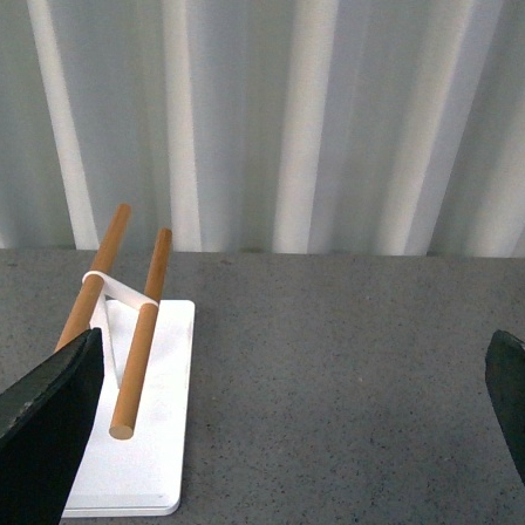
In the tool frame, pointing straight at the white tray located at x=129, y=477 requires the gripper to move down.
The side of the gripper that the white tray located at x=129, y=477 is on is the left.
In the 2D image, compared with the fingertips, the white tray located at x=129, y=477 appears lower.
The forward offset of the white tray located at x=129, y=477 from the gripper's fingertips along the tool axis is 0.15 m.
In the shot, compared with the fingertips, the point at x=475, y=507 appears lower.
